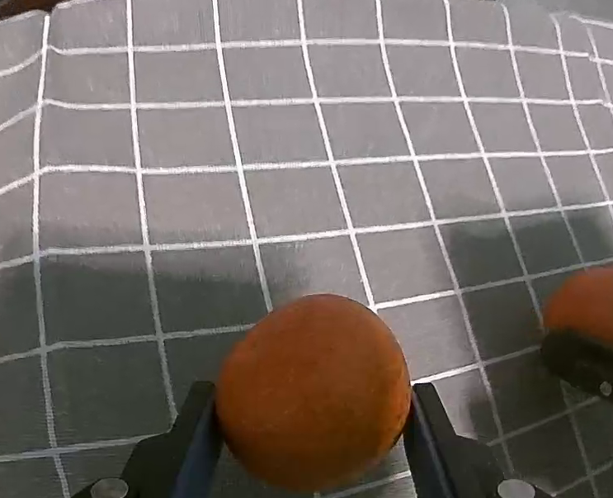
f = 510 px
[request] Locate a grey checked tablecloth and estimate the distance from the camera (cm). If it isn't there, say not visible.
[reply] (313, 136), 21.9 cm
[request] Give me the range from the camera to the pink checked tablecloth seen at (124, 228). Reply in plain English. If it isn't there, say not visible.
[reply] not visible
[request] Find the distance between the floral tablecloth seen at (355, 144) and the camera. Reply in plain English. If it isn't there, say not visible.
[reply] not visible
[request] Does point (436, 248) sit beyond the 51 cm mark from the camera? (Y/N)
[reply] N
